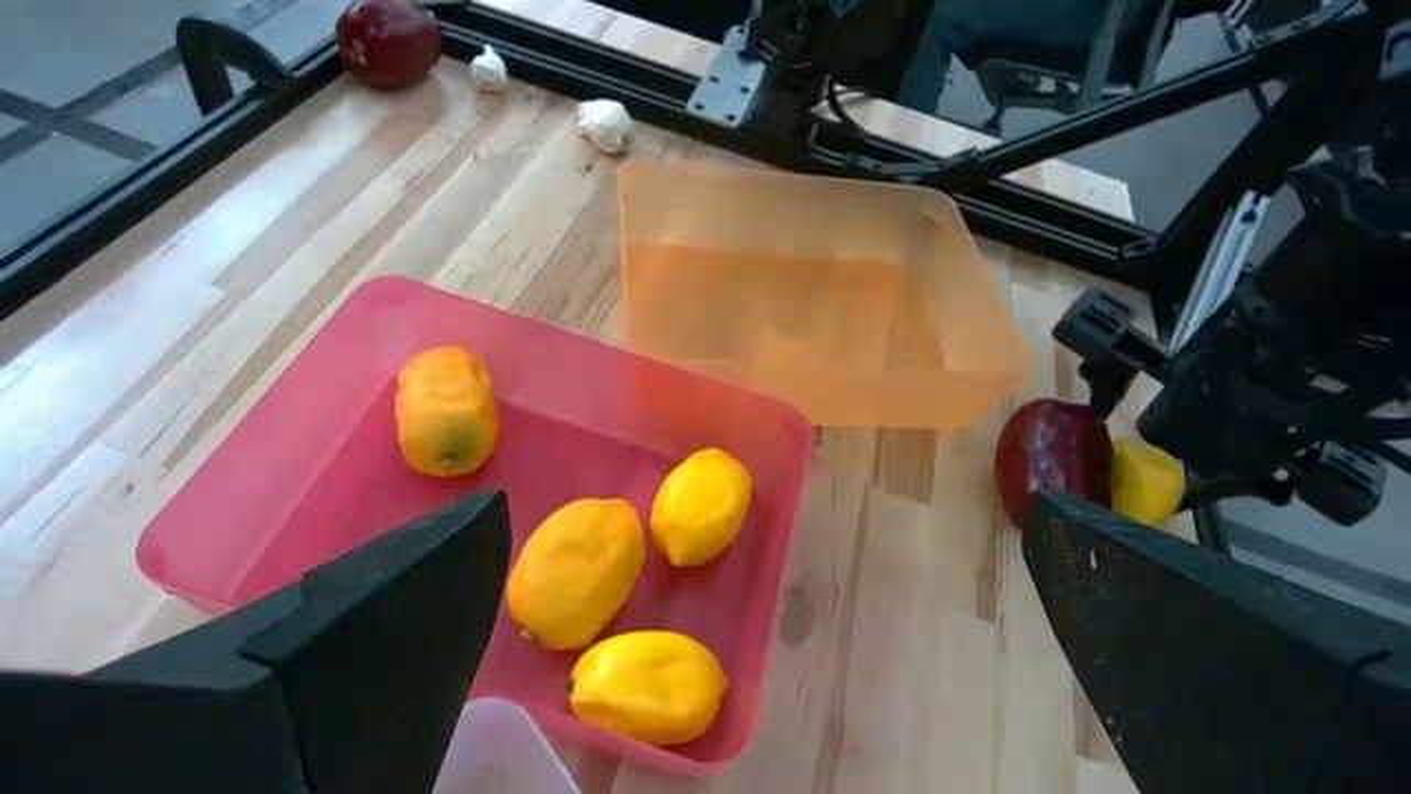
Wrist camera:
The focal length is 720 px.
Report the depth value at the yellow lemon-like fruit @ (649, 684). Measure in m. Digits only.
0.302
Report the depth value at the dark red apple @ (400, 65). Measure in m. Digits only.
0.583
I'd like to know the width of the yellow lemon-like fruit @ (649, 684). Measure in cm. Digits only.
4.5
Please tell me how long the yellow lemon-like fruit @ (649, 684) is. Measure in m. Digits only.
0.064
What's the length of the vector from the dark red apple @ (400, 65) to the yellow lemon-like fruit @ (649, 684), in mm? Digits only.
538
